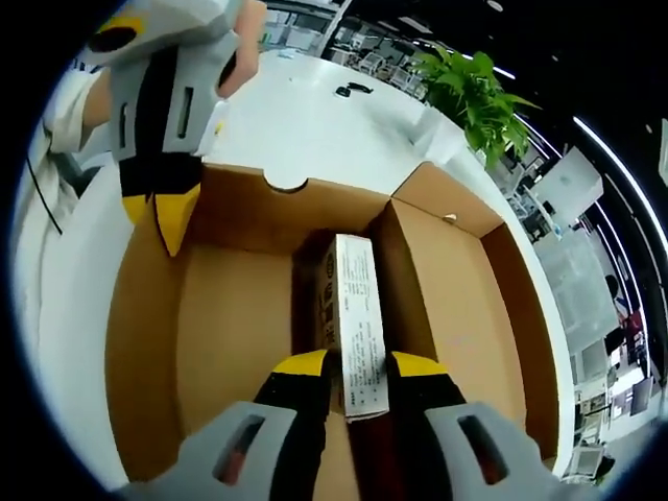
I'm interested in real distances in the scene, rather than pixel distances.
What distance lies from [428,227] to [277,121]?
33.1 cm

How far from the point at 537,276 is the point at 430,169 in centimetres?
68.2

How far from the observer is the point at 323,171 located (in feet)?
0.96

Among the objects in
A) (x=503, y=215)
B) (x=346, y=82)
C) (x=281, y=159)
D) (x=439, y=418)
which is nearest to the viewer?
(x=439, y=418)

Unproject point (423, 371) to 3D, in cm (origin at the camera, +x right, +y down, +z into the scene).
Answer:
(3.2, 5.1, 8.4)

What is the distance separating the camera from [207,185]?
4.47 inches

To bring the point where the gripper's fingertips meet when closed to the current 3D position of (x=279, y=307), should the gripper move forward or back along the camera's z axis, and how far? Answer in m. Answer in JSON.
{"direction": "forward", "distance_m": 0.042}

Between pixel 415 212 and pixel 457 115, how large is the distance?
42.1 centimetres

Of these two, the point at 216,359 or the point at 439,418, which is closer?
the point at 439,418

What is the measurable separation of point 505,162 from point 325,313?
15.837 ft

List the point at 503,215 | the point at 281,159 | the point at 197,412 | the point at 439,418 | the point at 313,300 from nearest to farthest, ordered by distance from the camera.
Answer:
the point at 439,418
the point at 197,412
the point at 313,300
the point at 281,159
the point at 503,215

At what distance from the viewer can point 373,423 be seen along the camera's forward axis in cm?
12.7

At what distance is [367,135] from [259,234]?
1.264ft

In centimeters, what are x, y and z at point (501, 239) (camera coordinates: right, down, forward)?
(17.1, -1.8, 20.9)

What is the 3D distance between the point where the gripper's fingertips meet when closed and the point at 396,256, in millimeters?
59

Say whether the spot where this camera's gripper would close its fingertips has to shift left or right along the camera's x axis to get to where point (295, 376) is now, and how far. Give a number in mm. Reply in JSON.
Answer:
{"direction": "left", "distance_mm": 33}

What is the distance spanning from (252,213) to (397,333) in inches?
4.95

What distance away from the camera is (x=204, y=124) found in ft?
0.24

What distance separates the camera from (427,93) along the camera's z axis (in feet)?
1.37

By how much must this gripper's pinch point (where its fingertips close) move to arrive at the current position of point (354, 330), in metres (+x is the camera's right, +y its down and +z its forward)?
(-0.010, -0.014, -0.012)

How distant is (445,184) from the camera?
15.5 cm

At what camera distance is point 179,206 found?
9.0 cm

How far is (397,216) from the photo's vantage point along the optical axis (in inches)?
5.79

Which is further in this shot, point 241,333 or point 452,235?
point 452,235

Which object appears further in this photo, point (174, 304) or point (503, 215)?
point (503, 215)

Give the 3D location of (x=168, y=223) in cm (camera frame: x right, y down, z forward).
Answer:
(-10.4, -1.8, 9.2)

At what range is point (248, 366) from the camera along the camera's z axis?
0.13 meters
